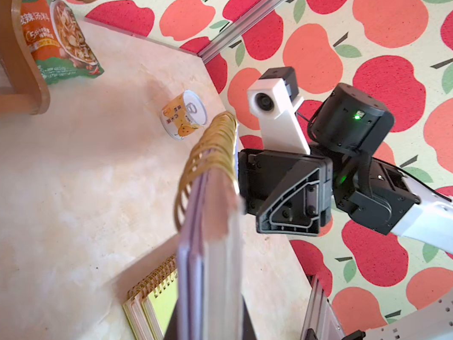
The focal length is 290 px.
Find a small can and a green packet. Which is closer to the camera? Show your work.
Small can: pixel (184, 117), depth ≈ 53.5 cm
Green packet: pixel (65, 58), depth ≈ 38.7 cm
Depths: 38.7 < 53.5
Closer to the camera: green packet
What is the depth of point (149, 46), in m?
0.643
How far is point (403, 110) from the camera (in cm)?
71.1
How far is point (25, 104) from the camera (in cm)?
31.2
